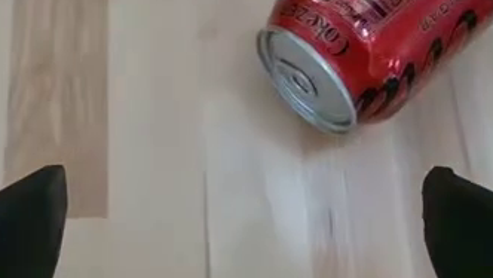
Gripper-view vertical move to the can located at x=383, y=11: up
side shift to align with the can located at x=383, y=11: right 5.2 cm
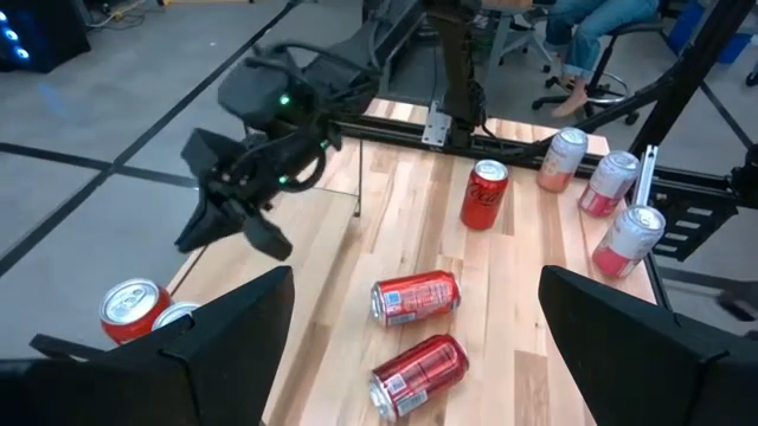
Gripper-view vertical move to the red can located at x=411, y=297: down
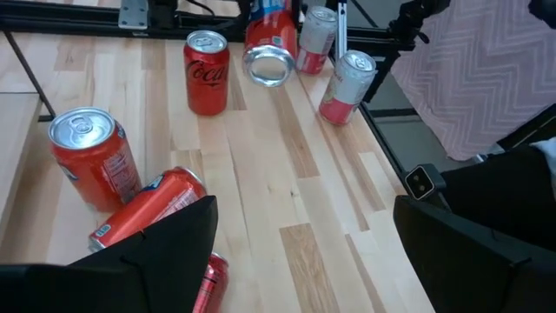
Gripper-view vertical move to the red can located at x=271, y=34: up
